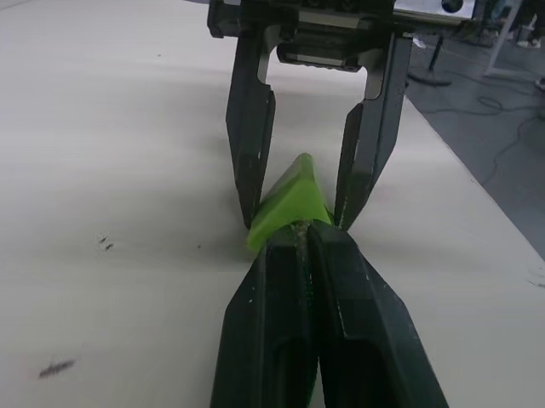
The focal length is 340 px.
the spot at 87,274-the spot at 32,392 closer to camera: spot at 32,392
lens-to-spot at 333,281 distance (cm): 7
distance between the spot at 167,343 and the spot at 228,274 (cm): 3
camera range to the spot at 170,342 (cm): 9
the spot at 167,343 camera distance (cm): 9
